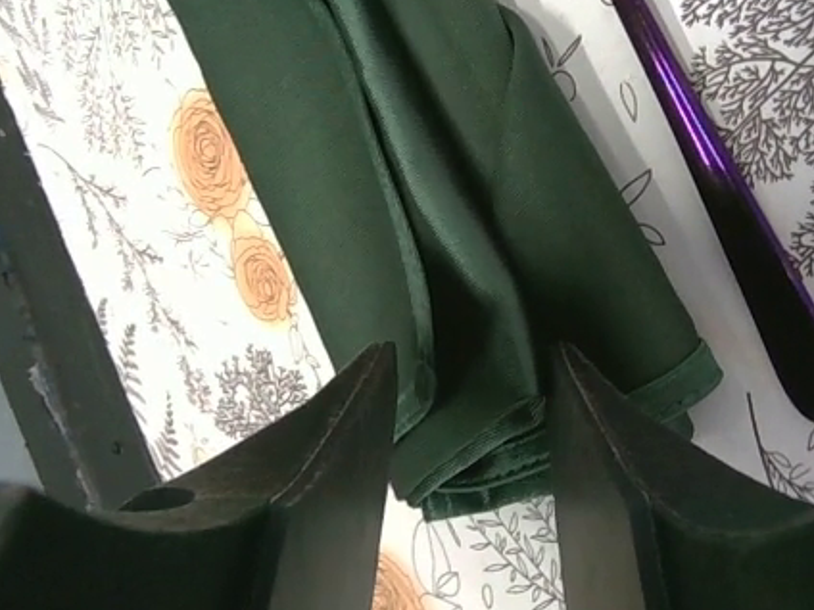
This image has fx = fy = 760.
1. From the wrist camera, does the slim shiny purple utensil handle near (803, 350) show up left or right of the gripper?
right
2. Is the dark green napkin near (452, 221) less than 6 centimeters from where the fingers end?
yes
